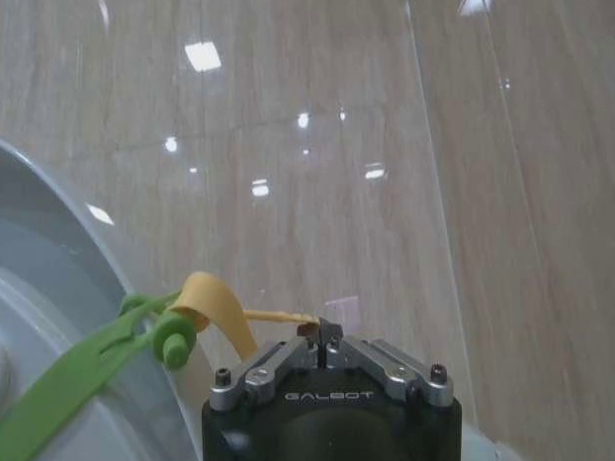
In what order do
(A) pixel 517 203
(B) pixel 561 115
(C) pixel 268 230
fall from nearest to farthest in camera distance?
(B) pixel 561 115 < (A) pixel 517 203 < (C) pixel 268 230

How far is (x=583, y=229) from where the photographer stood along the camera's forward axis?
31.8 centimetres

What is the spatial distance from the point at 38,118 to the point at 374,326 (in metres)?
0.86

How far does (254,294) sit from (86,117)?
1.719ft

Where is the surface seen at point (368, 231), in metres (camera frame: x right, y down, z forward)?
(0.126, 0.002, 0.653)

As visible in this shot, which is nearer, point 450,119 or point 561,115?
point 561,115

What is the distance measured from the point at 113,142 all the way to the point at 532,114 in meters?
0.81

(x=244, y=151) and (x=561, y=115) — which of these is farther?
(x=244, y=151)

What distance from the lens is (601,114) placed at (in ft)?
0.96

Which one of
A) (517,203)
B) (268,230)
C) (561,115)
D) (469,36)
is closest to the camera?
(561,115)

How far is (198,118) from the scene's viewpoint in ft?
2.40

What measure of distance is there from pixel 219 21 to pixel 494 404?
0.83 metres

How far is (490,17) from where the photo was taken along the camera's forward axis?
45.6 centimetres

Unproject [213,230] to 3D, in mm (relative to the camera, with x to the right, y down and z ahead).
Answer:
(-200, 0, 679)

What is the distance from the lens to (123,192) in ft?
2.32

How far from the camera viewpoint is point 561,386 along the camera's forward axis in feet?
1.19

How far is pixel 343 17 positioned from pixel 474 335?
0.60m

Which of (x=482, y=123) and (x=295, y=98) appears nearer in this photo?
(x=482, y=123)

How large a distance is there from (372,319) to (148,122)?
0.60 meters

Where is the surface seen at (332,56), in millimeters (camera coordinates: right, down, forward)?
(60, -304, 745)

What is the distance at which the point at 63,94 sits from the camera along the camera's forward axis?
767 mm

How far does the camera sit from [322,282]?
640 millimetres

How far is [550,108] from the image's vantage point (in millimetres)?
355
